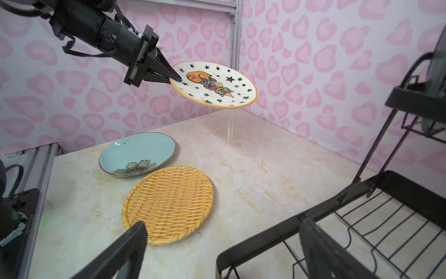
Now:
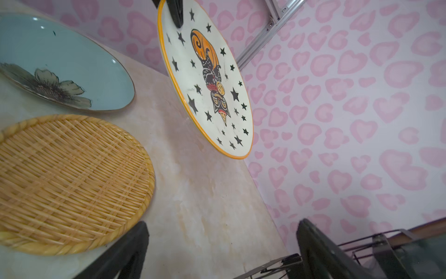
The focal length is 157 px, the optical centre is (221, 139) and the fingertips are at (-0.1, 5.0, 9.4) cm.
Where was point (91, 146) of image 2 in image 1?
[166, 184]
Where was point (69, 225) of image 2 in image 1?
[173, 227]
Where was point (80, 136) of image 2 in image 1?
[158, 183]
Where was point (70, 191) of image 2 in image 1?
[166, 212]
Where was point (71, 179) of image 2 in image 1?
[164, 206]
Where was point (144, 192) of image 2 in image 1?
[207, 192]
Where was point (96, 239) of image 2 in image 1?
[189, 228]
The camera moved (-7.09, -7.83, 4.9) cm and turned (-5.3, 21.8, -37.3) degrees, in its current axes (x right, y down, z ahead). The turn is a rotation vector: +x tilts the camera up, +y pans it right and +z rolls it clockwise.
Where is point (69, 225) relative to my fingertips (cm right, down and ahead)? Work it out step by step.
In image 1: (173, 227)
Lens distortion: small
With the camera's turn undone = (173, 227) rotated by (5.3, -21.8, 37.3) degrees = (47, 152)
Shift in y = 152 − 225 = -73 px
Pixels from centre = 152 − 139 = 13 px
Depth = (focal length × move down − pixels from centre × move ahead) ÷ shift = (157 × (-7.83) − 13 × 4.9) ÷ (-73) = (-1229.31 − 63.7) ÷ (-73) = -1293.01 ÷ (-73) = 17.7 cm
Right of the camera ≈ -17.3 cm
Down from the camera ≈ 9.1 cm
Offset = (right, down, depth) − fingertips = (-17.3, 9.1, 17.7) − (-0.1, 5.0, 9.4) = (-17.2, 4.1, 8.3) cm
Is that point where the fingertips would close? no
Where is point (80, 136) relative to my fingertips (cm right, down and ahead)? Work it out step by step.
In image 1: (158, 183)
Lens distortion: small, but non-square pixels can throw off triangulation
Depth ≈ 23.0 cm
Right of the camera ≈ -20.8 cm
Down from the camera ≈ -0.5 cm
Offset = (right, down, depth) − fingertips = (-20.8, -0.5, 23.0) − (-0.1, 5.0, 9.4) = (-20.7, -5.5, 13.6) cm
Is that point where the fingertips would close? no
